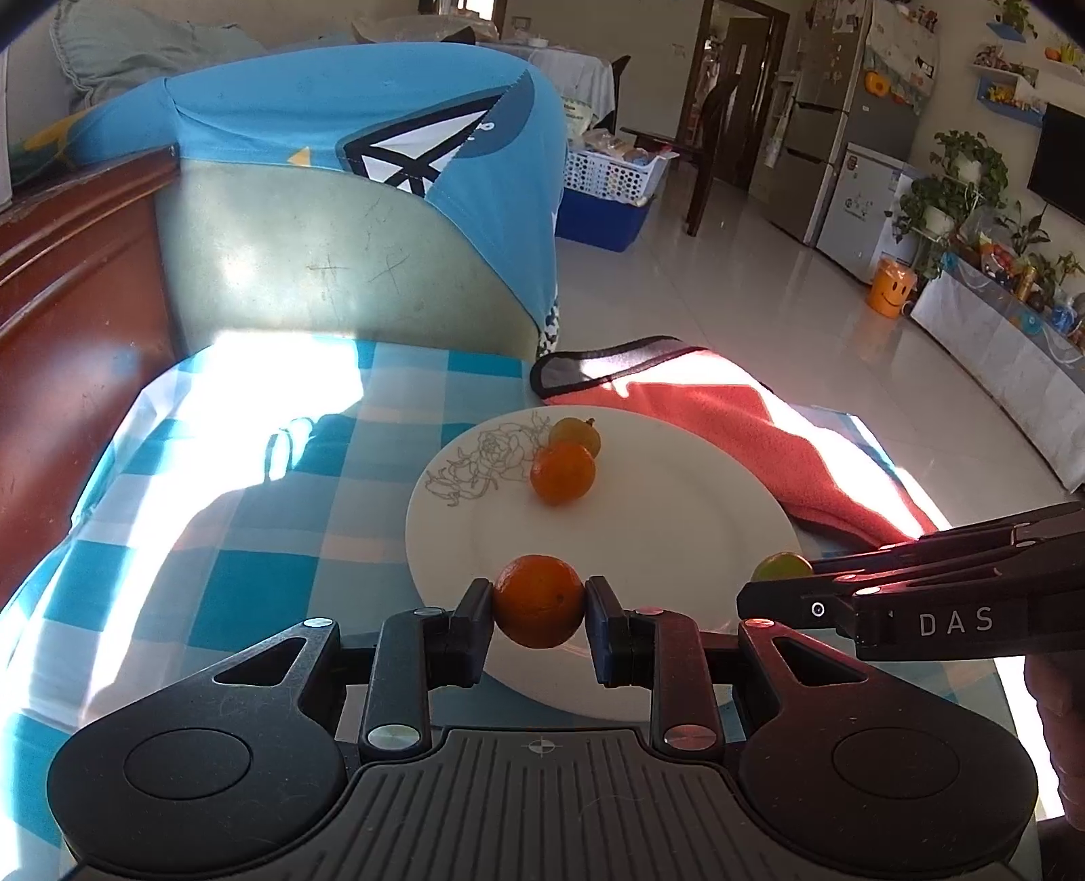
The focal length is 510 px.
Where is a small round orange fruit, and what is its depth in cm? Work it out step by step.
Pixel: (563, 469)
Endpoints: (531, 485), (593, 459)
Apparent span = √((593 − 531)² + (485 − 459)²) = 67 px
Real span ≈ 3.4 cm
Depth = focal length × real span / apparent span = 510 × 3.4 / 67 = 25.9 cm
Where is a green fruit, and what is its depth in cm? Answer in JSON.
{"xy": [785, 564], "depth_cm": 18.5}
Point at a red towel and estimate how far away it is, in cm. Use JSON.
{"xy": [815, 472], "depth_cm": 28.8}
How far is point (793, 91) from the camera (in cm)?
235.6
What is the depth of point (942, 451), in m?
1.142
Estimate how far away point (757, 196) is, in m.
3.110
